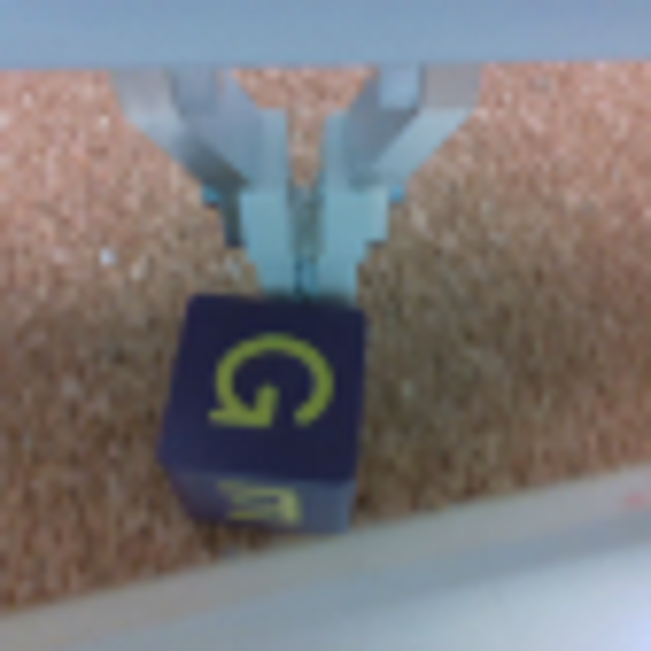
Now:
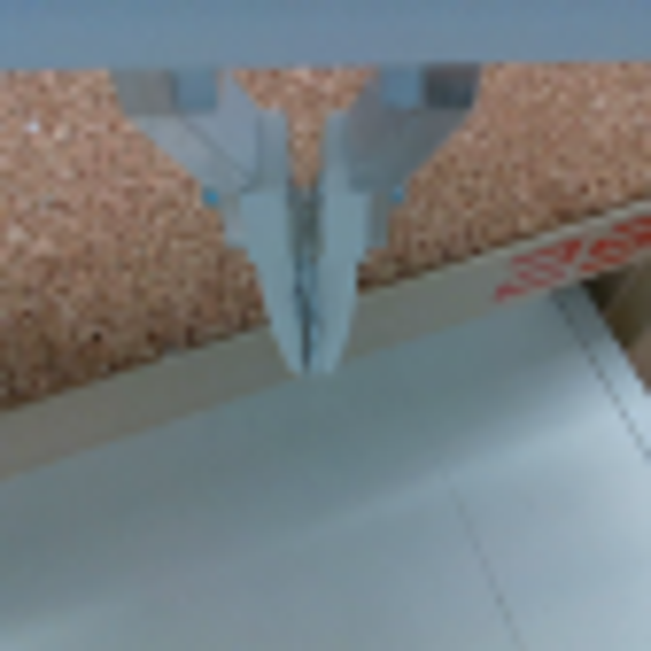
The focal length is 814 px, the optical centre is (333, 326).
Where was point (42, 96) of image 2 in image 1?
[125, 223]
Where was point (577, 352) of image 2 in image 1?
out of view
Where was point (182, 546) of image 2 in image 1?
out of view
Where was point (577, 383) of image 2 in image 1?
out of view
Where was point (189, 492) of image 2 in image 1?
out of view
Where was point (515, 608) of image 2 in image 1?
out of view
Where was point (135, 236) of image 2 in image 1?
hidden
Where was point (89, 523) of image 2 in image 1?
out of view
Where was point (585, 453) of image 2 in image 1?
out of view
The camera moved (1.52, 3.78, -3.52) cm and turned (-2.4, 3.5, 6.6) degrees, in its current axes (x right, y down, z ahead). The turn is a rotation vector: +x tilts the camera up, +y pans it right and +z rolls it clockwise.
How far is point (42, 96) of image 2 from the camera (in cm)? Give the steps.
Same point in image 1: (125, 223)
Lens distortion: small
Corrected for the turn = (125, 223) rotated by (2.4, -3.5, -6.6) degrees = (57, 214)
Shift in y = 214 - 96 = 118 px
Pixels from centre = 214 - 326 = -112 px
Depth = (focal length · move down - pixels from centre · move ahead) / shift = (814 · 3.78 - (-112) · (-3.52)) / 118 = (3076.92 - 394.24) / 118 = 2682.68 / 118 = 22.7 cm
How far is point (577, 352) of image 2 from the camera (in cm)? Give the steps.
Same point in image 1: out of view, so can't triangulate
Depth ≈ 32.0 cm
